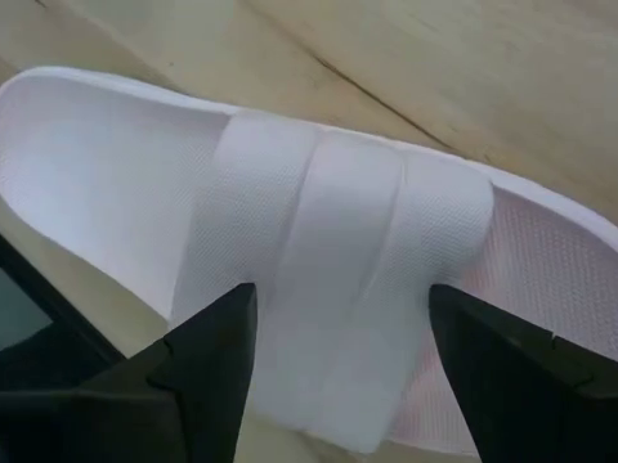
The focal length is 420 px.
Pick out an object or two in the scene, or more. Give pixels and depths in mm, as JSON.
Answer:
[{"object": "broad strap", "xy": [331, 245], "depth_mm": 119}]

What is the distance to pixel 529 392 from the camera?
67 mm

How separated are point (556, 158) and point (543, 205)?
0.019 meters

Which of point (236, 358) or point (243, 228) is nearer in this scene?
point (236, 358)

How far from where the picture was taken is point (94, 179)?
18.9cm

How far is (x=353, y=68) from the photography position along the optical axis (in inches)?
5.85

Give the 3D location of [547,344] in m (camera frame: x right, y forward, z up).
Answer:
(0.041, 0.071, -0.019)

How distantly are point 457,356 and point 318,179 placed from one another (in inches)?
2.25

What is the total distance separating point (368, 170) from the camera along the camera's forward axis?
0.116m

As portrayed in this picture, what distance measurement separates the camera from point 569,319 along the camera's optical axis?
0.126m

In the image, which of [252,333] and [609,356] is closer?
[252,333]

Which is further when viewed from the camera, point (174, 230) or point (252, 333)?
point (174, 230)

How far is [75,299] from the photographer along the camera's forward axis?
0.767 ft

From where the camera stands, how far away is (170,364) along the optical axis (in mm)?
66

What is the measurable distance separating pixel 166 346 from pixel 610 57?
14.1cm

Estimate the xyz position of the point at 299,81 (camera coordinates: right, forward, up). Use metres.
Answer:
(-0.004, 0.157, 0.056)

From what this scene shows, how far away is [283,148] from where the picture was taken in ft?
0.396

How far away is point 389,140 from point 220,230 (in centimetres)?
6.5
